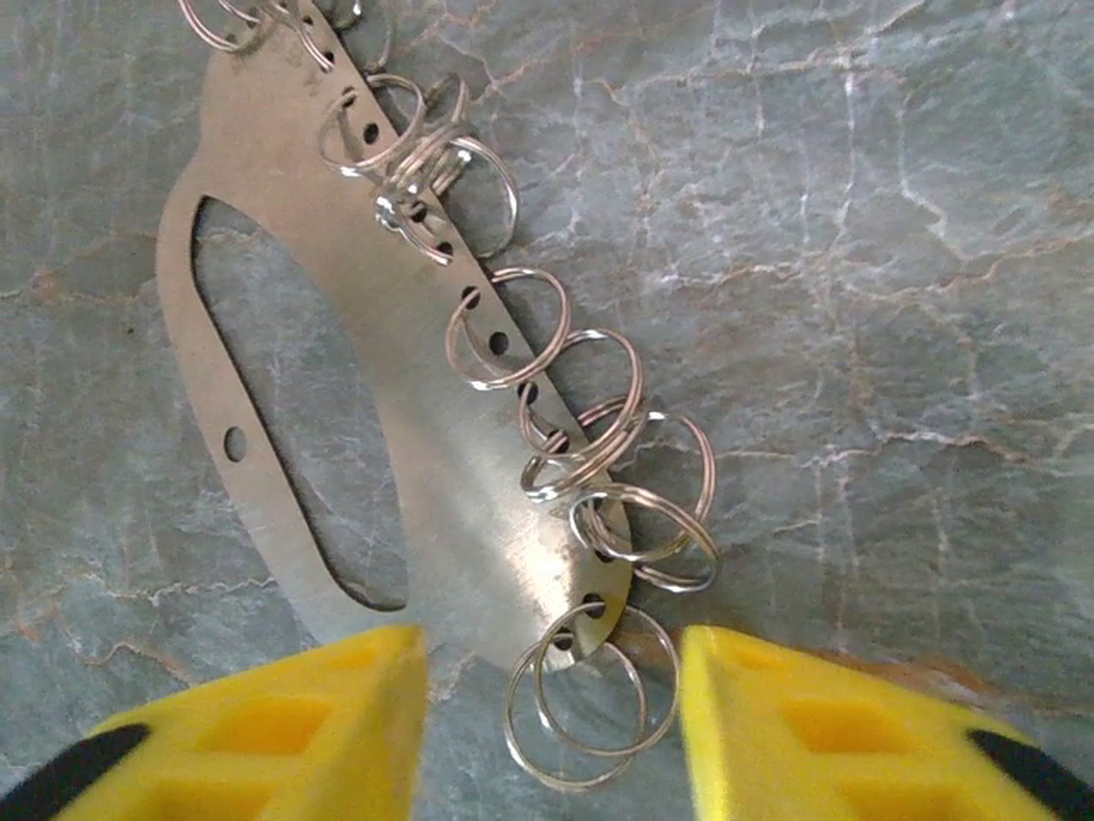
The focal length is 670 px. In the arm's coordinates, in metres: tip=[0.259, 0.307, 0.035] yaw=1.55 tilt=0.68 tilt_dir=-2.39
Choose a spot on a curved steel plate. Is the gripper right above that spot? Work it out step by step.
Curved steel plate: pixel (344, 342)
Going straight down, the gripper lands at: (604, 626)
Gap right in the picture ≈ -0.057 m
Gap up in the picture ≈ 0.049 m
Picture right, in the arm's axes = (cos(yaw), sin(yaw)) = (cos(1.55), sin(1.55)) = (0.021, 1.000)
Picture up, in the arm's axes = (-sin(yaw), cos(yaw)) = (-1.000, 0.021)
Move = gap right * picture right + gap up * picture up = -0.057 * (0.021, 1.000) + 0.049 * (-1.000, 0.021) = (-0.050, -0.056) m
Goal = tip + move = (0.259, 0.307) + (-0.050, -0.056) = (0.209, 0.251) m
Distance to move = sqrt((-0.050)^2 + (-0.056)^2) = 0.075 m
Lined up (within 0.02 m)? 0.075 >= 0.02, so no
